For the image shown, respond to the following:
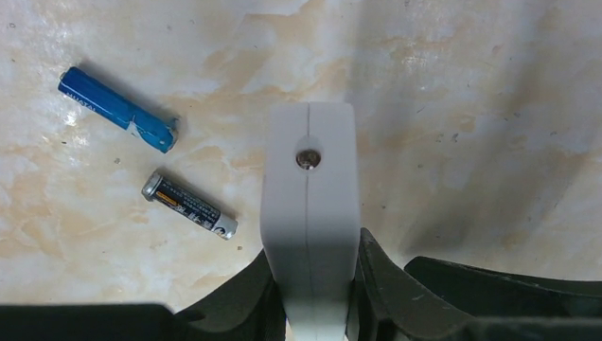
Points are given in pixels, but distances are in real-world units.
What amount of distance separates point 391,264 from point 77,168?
134 mm

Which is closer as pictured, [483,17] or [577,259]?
[483,17]

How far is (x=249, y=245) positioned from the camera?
0.197 meters

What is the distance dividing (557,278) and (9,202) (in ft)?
0.912

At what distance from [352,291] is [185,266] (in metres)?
0.115

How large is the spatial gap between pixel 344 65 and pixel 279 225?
9.7cm

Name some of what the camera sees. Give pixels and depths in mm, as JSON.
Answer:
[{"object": "blue battery", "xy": [116, 109], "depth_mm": 152}, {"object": "dark battery", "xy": [188, 206], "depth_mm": 174}]

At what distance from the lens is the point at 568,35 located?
15.8cm

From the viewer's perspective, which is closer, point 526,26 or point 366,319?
point 366,319

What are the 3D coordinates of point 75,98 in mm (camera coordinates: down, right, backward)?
(-25, -80, -150)

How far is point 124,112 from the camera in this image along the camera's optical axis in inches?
6.01

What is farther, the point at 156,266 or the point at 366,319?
the point at 156,266

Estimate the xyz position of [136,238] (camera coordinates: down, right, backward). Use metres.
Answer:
(0.031, -0.075, -0.190)

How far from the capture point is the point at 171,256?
19.7cm

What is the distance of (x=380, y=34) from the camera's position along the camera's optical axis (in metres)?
0.154

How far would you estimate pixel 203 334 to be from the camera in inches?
1.69

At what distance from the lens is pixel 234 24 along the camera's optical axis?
149 millimetres

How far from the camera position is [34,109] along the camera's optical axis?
15.9 cm
